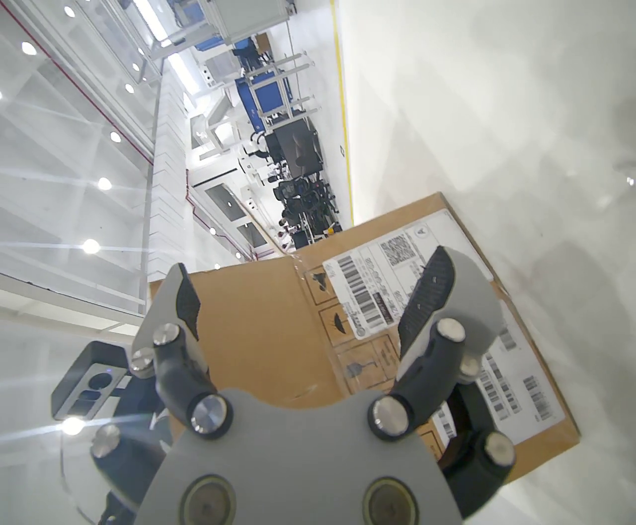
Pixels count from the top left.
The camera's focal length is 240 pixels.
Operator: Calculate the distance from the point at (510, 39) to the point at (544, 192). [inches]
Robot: About 3.3 in, straight-line.
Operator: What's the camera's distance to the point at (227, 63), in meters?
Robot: Estimated at 4.450 m.
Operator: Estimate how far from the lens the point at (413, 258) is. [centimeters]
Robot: About 21.6 cm from the camera.
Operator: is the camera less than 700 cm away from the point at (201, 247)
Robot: yes
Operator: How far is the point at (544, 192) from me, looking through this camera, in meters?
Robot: Its depth is about 0.127 m.
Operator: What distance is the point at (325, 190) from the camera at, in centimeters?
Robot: Somewhere near 420.1 cm.
